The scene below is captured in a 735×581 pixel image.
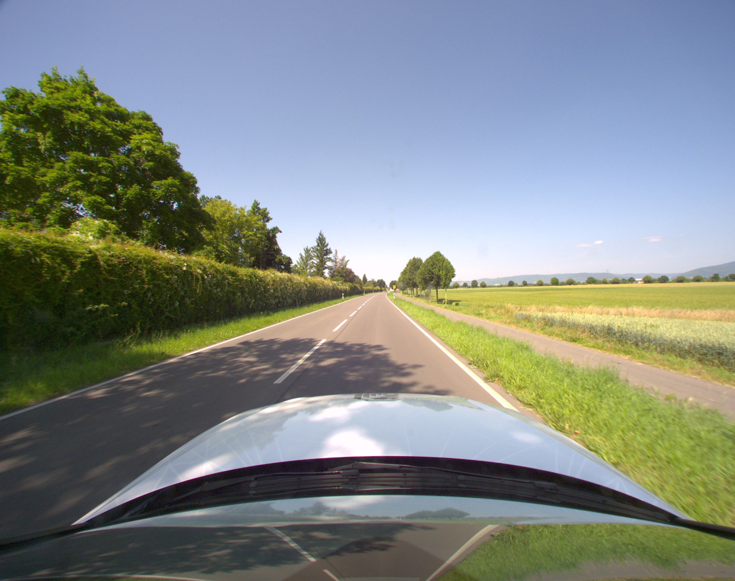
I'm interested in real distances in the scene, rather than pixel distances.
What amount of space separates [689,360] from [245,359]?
37.4 ft

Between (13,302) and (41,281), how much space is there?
69 centimetres

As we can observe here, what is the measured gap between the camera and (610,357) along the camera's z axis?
8248 millimetres

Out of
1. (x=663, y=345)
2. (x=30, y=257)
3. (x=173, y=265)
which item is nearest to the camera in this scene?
(x=30, y=257)

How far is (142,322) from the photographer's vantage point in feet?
29.3

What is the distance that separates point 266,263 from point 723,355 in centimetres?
3256

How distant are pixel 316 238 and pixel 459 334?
6703 cm

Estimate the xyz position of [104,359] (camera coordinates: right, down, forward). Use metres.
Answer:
(-6.34, 1.65, 6.51)

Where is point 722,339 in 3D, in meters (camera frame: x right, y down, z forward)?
(8.97, 1.28, 7.06)

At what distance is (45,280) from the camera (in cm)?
631

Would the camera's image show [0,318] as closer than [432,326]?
Yes

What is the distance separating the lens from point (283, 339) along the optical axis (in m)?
8.91

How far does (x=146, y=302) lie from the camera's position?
907 centimetres

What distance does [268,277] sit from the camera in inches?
742

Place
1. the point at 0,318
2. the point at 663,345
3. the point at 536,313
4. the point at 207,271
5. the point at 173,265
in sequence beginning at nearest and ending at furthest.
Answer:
the point at 0,318
the point at 663,345
the point at 173,265
the point at 207,271
the point at 536,313

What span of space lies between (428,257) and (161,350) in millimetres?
42414

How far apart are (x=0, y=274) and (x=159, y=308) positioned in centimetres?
420

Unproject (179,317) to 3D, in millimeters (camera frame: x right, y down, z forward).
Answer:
(-7322, 1058, 10398)

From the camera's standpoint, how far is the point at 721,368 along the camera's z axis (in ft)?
22.3

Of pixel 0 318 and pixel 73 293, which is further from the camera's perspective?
pixel 73 293

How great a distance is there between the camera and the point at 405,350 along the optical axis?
6931 millimetres

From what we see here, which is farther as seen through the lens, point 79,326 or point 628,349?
point 628,349

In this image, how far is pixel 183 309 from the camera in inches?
422
